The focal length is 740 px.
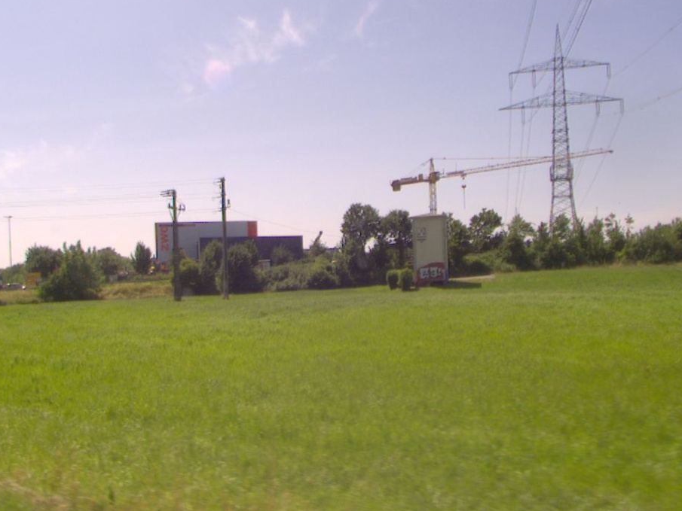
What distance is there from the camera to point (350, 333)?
3230cm

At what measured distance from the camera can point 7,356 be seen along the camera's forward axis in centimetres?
2378

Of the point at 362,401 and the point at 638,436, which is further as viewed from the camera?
the point at 362,401

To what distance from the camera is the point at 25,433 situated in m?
11.6

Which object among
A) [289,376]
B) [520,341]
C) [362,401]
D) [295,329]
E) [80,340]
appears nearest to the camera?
[362,401]

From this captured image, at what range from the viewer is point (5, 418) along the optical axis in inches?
502

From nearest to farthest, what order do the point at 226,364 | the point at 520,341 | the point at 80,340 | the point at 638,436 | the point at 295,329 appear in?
the point at 638,436, the point at 226,364, the point at 520,341, the point at 80,340, the point at 295,329

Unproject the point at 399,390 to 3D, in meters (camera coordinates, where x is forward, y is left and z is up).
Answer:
(15.55, -1.22, -2.72)

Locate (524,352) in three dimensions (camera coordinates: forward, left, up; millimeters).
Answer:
(22046, -5377, -2767)

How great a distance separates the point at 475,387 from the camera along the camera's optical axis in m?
15.9

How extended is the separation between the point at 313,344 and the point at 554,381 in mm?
12505

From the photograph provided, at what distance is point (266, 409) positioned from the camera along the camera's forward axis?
13505 millimetres

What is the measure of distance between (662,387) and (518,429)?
513cm

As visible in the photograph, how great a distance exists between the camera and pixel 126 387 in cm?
1568

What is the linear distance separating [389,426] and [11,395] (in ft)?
30.4

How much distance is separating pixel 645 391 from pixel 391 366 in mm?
7086

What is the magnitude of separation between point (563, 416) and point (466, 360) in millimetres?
9148

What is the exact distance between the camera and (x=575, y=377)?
54.8 ft

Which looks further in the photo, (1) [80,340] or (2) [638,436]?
(1) [80,340]

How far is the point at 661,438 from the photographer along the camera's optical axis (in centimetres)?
1037

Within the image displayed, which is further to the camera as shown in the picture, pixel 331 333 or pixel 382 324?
pixel 382 324

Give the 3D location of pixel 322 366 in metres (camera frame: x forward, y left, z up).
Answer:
(20.44, 0.54, -2.95)

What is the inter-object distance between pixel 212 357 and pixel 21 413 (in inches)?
376
